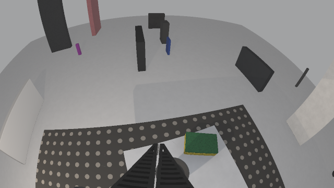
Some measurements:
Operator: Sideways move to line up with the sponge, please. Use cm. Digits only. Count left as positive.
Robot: -10.0
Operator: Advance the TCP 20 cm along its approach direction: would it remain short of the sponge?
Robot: no
